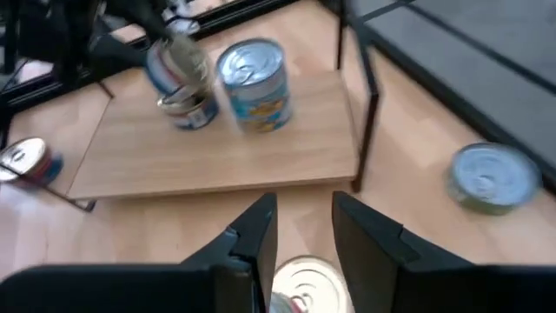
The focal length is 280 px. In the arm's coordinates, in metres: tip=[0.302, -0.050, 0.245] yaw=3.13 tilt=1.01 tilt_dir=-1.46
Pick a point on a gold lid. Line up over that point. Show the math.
Gold lid: pixel (303, 283)
Going straight down, the gripper lands at: (325, 302)
Error right in the image ≈ -0.020 m
Error up in the image ≈ 0.018 m
Image right, in the arm's axes = (cos(yaw), sin(yaw)) = (cos(3.13), sin(3.13)) = (-1.000, 0.012)
Image up, in the arm's axes = (-sin(yaw), cos(yaw)) = (-0.012, -1.000)
Move = error right × image right + error up × image up = -0.020 × (-1.000, 0.012) + 0.018 × (-0.012, -1.000) = (0.020, -0.018) m
Target = tip + move = (0.302, -0.050) + (0.020, -0.018) = (0.322, -0.068) m
Distance to move = √(0.020² + (-0.018)²) = 0.027 m
Already lined up (within 0.02 m)? 0.027 ≥ 0.02, so no
